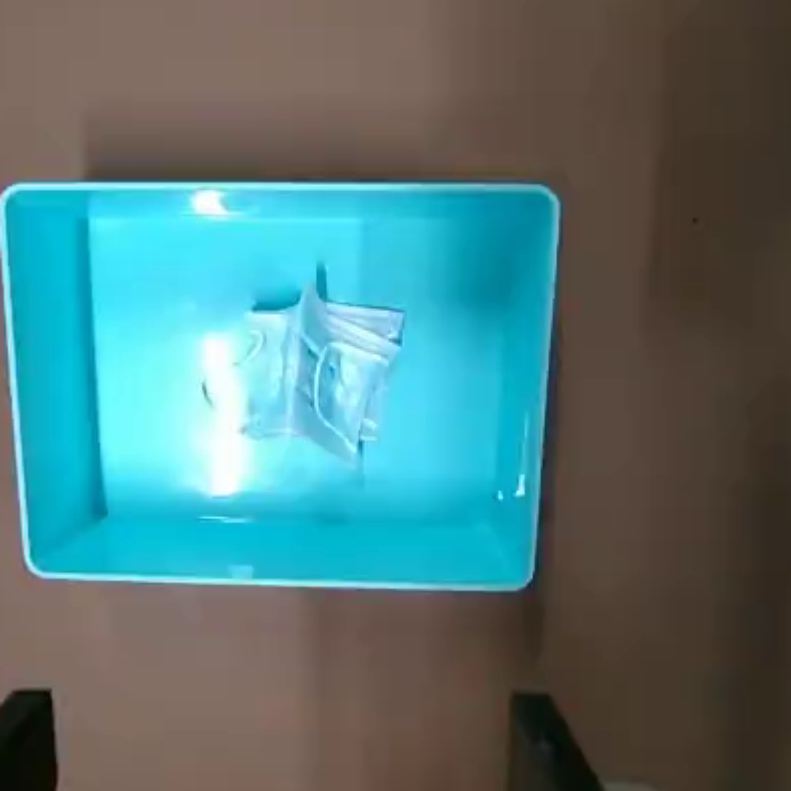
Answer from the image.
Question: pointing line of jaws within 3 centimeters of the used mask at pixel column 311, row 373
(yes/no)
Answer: No

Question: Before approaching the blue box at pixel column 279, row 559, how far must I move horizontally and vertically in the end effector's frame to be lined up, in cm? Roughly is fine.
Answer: Move the gripper 3 centimeters to the left and 7 centimeters down.

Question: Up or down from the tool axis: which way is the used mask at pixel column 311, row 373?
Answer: Move the gripper up.

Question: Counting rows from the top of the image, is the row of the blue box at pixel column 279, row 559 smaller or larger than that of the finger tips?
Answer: The row number is smaller for the blue box at pixel column 279, row 559.

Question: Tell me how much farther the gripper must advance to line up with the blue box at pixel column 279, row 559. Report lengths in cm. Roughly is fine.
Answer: Still 36 centimeters.

